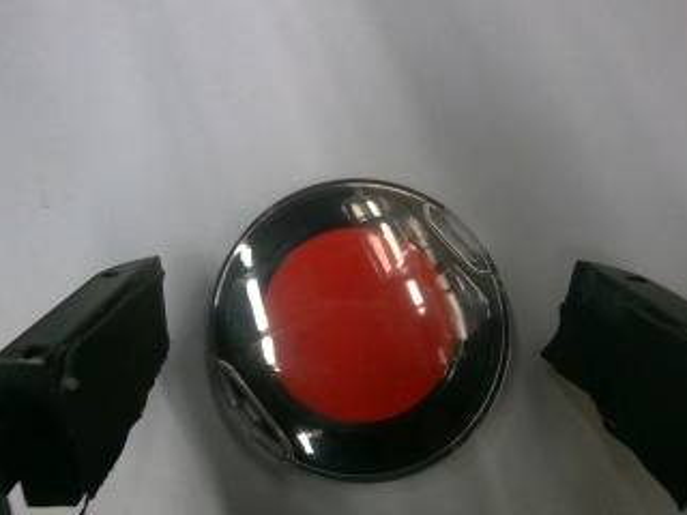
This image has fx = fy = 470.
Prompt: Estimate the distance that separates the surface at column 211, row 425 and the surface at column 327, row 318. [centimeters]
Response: 3.5 cm

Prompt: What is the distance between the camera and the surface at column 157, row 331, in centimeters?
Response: 8.6 cm

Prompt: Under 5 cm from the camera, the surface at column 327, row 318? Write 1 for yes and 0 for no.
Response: 0

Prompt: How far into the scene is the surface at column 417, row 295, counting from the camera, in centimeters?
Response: 9.7 cm

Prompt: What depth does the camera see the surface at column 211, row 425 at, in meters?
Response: 0.099 m

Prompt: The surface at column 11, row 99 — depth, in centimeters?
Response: 11.2 cm

